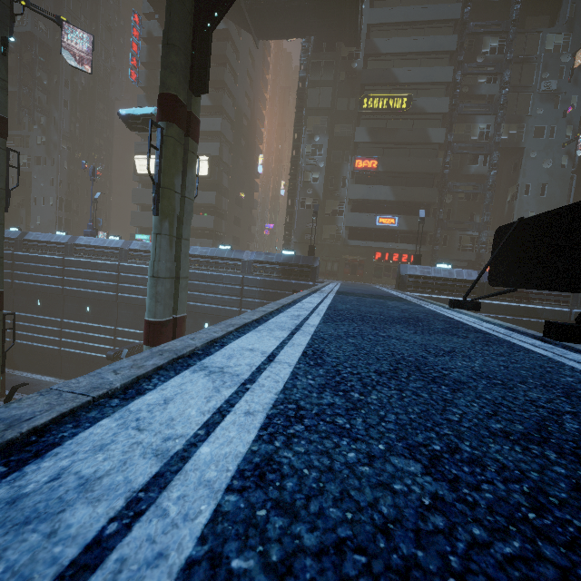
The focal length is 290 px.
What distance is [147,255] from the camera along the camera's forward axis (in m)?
26.8

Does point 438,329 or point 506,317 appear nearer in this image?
point 438,329

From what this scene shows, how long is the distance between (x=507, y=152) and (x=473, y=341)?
39401mm

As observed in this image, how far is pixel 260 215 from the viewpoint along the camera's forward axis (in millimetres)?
70062

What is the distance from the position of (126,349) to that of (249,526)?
24.8 m

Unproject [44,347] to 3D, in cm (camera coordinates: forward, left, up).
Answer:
(2861, 2418, -559)

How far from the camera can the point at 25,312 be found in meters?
29.3

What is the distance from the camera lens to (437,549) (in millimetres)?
810

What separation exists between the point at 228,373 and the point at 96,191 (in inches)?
2458

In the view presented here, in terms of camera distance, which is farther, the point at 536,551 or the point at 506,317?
the point at 506,317

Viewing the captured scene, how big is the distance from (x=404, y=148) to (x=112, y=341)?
35.1m

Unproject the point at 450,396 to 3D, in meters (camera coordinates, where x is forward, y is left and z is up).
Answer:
(1.93, -1.07, -0.70)

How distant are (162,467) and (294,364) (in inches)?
52.7

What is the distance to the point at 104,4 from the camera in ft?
161

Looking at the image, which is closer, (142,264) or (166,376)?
(166,376)

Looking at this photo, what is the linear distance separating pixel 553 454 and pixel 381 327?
3.05m

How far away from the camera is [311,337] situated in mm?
3275

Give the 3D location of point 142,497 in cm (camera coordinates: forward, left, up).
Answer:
(89, 46, -63)

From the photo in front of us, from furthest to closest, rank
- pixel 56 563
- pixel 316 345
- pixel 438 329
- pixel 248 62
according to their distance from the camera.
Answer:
pixel 248 62
pixel 438 329
pixel 316 345
pixel 56 563

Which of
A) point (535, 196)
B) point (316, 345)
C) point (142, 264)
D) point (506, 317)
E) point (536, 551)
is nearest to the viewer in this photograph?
point (536, 551)

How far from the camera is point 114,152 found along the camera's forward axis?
78562mm

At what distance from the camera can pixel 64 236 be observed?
28.6m

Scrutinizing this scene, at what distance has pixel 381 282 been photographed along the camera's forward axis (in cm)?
3481
